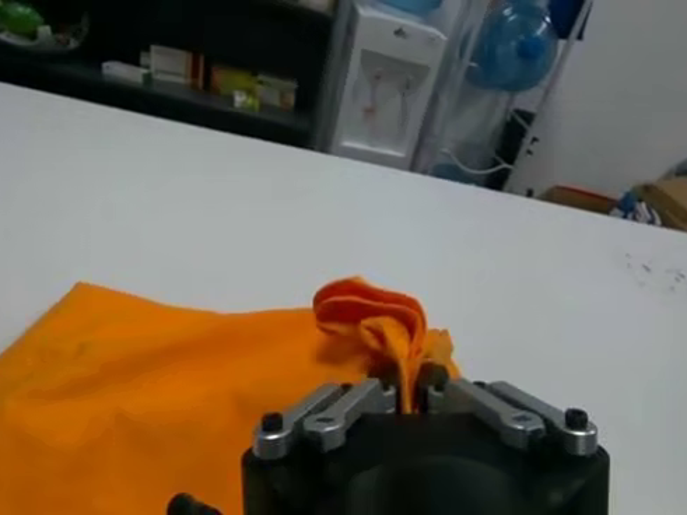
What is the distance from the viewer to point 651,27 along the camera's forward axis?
179.0 centimetres

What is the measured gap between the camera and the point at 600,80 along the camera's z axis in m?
1.914

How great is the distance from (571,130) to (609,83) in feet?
0.806

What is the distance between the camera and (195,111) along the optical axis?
167.0 cm

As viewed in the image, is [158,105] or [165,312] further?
[158,105]

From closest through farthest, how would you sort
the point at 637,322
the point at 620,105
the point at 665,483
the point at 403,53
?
1. the point at 665,483
2. the point at 637,322
3. the point at 403,53
4. the point at 620,105

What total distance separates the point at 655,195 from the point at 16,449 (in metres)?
2.476

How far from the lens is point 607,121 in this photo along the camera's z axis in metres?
2.013

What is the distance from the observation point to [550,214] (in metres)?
0.651

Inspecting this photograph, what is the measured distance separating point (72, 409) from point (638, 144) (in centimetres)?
247.8

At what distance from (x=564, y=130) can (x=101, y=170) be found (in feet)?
6.784

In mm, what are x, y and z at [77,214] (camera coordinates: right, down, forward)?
(-224, -36, 411)

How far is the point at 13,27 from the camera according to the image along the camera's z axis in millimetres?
1503

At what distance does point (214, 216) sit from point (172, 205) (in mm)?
41

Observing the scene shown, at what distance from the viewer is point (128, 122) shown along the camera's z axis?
585 mm

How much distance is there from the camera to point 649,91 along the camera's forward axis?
1.936 m

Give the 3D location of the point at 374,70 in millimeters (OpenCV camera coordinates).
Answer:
(103, -612, 1508)

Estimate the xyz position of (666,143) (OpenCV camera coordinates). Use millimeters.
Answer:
(1561, -552, 2070)

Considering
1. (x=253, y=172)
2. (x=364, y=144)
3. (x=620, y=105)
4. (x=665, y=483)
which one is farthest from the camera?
(x=620, y=105)

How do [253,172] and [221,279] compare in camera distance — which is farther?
[253,172]

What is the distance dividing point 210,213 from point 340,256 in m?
0.133

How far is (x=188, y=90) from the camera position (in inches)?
66.85
